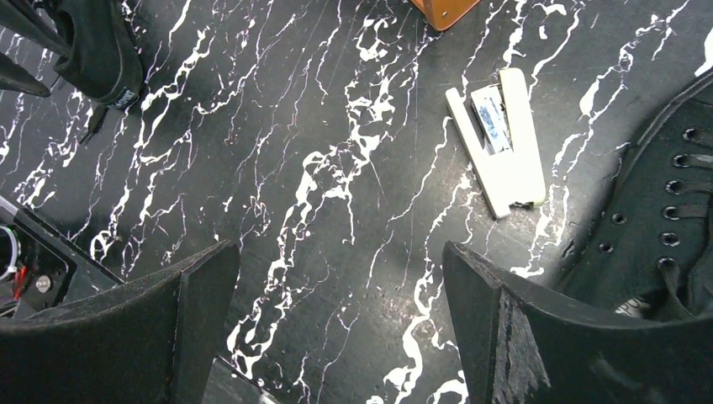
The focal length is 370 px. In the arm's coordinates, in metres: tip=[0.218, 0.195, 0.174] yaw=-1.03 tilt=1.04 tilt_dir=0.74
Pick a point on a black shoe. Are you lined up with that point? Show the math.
Black shoe: pixel (646, 260)
Where the gripper would land if lowered vertically: (409, 251)
Offset right in the image: about 0.146 m
Offset up in the image: about -0.007 m
Image right, in the arm's axes = (cos(yaw), sin(yaw)) = (cos(-1.03), sin(-1.03)) = (0.515, -0.857)
Image up, in the arm's axes = (-sin(yaw), cos(yaw)) = (0.857, 0.515)
Move = offset right * image right + offset up * image up = 0.146 * (0.515, -0.857) + (-0.007) * (0.857, 0.515) = (0.069, -0.129) m
Target = tip + move = (0.218, 0.195) + (0.069, -0.129) = (0.287, 0.066) m
Length of the move = sqrt(0.069^2 + (-0.129)^2) = 0.146 m
Lined up (within 0.02 m)? 0.146 >= 0.02, so no
